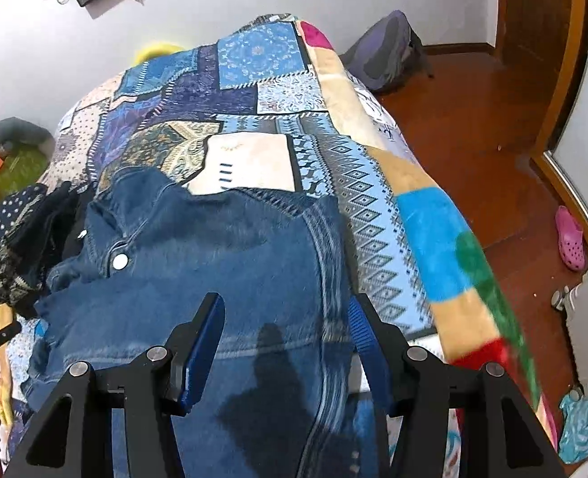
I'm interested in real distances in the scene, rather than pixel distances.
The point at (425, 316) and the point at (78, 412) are 19.6 cm apart.
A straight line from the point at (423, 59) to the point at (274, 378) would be 160.7 cm long.
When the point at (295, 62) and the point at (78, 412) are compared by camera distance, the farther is the point at (295, 62).
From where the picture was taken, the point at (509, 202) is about 76.7 cm away.
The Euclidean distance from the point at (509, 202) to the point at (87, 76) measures 200.8 cm.
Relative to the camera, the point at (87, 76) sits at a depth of 97.1 cm.
